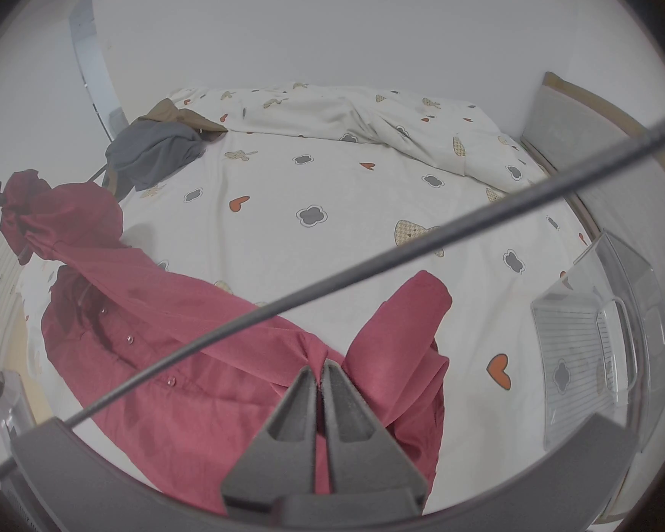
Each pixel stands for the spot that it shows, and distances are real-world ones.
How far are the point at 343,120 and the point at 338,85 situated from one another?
20.38 inches

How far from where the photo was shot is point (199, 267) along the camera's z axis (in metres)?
0.24

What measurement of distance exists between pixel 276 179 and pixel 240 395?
357 millimetres

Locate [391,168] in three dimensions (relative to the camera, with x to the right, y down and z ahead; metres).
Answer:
(0.127, -0.206, 0.383)

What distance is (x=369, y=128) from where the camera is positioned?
0.42m

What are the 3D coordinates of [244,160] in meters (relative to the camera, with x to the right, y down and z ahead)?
(-0.212, -0.258, 0.416)

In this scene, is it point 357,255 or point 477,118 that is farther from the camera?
point 477,118

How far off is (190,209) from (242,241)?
0.531 feet

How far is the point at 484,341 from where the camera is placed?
18.6 cm

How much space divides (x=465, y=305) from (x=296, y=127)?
581mm

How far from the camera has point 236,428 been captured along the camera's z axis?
0.13 meters

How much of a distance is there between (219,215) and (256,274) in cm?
15.2

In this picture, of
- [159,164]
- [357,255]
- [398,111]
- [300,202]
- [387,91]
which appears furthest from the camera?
[387,91]

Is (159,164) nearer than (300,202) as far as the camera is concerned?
No

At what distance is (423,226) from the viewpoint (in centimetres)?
28.5

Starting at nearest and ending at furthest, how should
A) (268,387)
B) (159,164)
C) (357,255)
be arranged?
(268,387), (357,255), (159,164)

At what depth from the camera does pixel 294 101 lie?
0.48 meters

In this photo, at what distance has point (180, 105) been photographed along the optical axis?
0.68 meters

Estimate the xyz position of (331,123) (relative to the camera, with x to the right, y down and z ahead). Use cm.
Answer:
(0.1, -38.0, 45.4)

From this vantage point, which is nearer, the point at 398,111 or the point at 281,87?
the point at 398,111

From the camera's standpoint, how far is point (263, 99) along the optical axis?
21.29 inches

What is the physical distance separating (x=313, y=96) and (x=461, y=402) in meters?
0.73

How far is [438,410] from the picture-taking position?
137 mm
